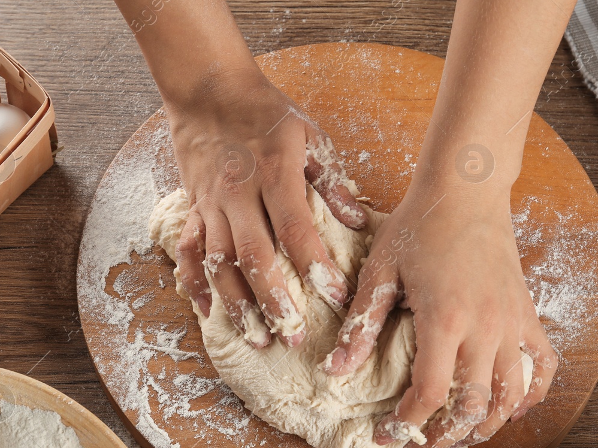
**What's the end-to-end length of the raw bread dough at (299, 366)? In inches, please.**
8.6

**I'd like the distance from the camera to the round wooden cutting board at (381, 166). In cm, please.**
77.8

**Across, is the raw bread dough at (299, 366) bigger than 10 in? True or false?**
false

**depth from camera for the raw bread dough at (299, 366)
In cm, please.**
68.3

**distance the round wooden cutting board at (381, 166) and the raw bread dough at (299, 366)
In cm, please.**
17.6

